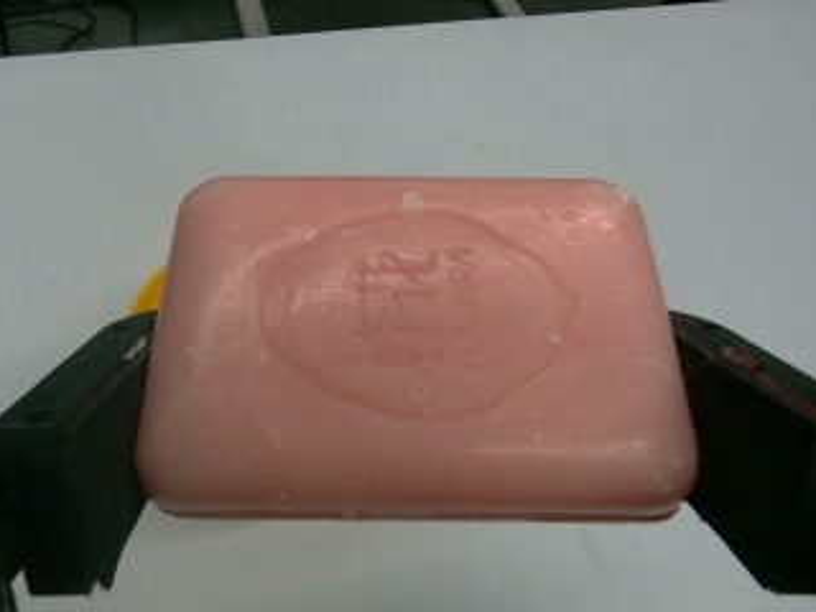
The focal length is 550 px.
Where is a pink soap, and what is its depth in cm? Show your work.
Location: (414, 368)
Edge pixels: (155, 346), (675, 350)
Apparent size = sqrt((675 - 155)**2 + (350 - 346)**2) = 520 px
Real size ~ 7.2 cm
Distance = focal length * real size / apparent size = 550 * 7.2 / 520 = 7.6 cm
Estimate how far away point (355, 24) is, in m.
1.516
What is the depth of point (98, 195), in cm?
27.5
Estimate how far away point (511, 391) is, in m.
0.073
